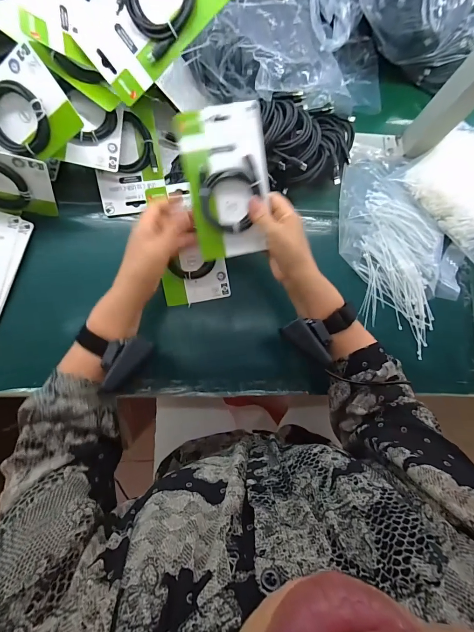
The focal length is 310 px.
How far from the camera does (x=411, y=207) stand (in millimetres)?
515

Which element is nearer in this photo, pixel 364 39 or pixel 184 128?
pixel 184 128

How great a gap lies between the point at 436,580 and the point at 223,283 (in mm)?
392

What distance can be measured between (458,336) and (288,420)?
1.216 feet

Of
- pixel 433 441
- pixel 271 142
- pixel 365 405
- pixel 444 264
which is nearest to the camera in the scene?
pixel 433 441

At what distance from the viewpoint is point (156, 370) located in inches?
18.56

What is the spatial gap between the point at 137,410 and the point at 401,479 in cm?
69.7

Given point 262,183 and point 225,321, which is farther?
point 225,321

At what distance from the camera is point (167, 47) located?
1.209ft

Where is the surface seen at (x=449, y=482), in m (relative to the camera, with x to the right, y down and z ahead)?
(0.167, 0.130, 0.242)

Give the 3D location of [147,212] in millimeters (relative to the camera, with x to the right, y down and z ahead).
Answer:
(-115, -133, 395)

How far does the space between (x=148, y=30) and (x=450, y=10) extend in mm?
461

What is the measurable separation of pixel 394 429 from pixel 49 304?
1.818 feet

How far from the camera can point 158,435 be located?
665mm

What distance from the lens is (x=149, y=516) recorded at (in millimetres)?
261

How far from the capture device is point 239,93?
0.510 metres

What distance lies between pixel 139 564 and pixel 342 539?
144mm

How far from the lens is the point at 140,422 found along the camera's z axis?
2.715 feet

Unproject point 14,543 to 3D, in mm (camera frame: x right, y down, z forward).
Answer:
(-177, 180, 244)

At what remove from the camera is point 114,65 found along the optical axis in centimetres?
37.9

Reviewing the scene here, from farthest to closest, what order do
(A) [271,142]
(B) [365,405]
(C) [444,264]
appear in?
(C) [444,264], (A) [271,142], (B) [365,405]

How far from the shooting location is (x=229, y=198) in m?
0.404

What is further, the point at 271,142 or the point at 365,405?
the point at 271,142
